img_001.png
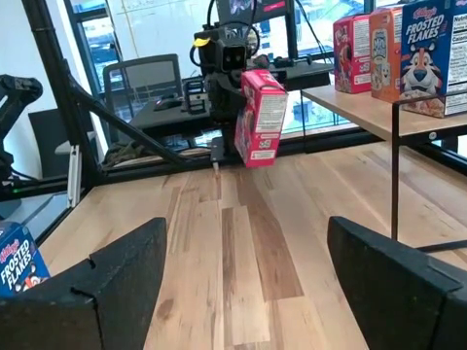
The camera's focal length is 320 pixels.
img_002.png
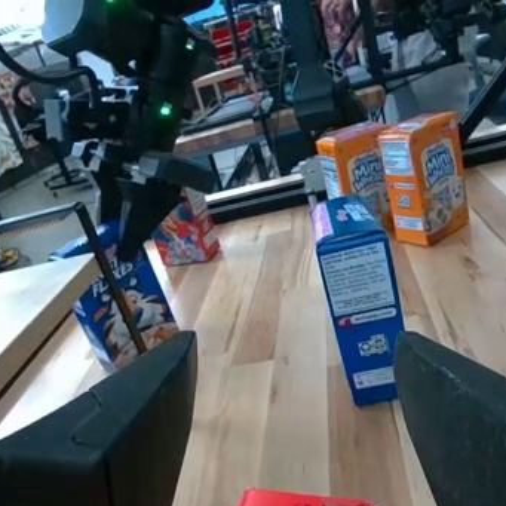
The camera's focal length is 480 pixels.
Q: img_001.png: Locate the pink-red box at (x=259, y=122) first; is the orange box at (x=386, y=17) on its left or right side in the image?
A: Right.
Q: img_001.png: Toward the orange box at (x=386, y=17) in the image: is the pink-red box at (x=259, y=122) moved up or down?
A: Up.
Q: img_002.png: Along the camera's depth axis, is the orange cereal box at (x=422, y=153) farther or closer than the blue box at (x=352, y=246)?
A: Farther.
